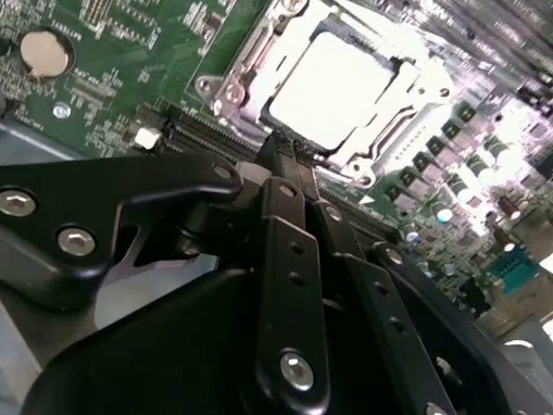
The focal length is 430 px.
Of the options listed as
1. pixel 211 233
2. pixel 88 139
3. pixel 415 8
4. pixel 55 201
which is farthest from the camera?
pixel 88 139

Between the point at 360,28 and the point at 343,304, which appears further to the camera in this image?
the point at 360,28

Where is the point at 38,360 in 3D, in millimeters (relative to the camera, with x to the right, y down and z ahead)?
(-35, 22, 61)

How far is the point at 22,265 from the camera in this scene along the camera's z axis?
0.214 ft

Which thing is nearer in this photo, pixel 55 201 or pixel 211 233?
pixel 55 201

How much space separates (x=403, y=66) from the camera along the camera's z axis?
0.608 ft

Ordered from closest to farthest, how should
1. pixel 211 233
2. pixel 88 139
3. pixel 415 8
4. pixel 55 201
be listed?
pixel 55 201 < pixel 211 233 < pixel 415 8 < pixel 88 139

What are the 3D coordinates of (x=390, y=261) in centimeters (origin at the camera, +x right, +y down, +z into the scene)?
(3.0, 1.4, 11.7)

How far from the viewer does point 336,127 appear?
19.9 cm

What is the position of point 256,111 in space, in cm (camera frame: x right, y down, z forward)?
(-0.9, -4.3, 19.3)

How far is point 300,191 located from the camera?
123 mm

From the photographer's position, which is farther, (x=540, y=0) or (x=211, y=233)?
(x=540, y=0)

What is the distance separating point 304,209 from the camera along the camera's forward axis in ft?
0.417

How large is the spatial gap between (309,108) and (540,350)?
17.4cm

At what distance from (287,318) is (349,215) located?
16.6cm

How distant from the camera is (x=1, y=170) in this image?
0.074 m

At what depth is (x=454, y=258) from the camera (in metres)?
0.258

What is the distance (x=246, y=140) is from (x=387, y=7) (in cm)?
8.4

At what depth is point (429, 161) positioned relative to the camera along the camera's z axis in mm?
215

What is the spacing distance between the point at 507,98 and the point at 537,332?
0.125 meters

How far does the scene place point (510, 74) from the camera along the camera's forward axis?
19.4 cm

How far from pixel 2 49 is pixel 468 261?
0.264 metres
